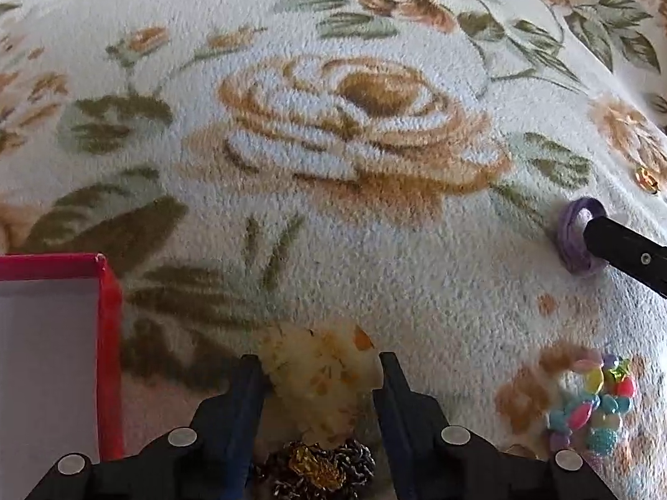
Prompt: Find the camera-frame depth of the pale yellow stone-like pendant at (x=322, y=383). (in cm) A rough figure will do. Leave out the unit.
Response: 11

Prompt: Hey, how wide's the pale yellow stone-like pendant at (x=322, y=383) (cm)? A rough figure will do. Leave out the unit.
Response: 3

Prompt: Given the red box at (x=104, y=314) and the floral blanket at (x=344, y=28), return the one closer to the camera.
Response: red box

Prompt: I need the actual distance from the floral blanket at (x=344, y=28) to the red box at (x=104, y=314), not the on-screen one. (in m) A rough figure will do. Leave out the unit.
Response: 0.22

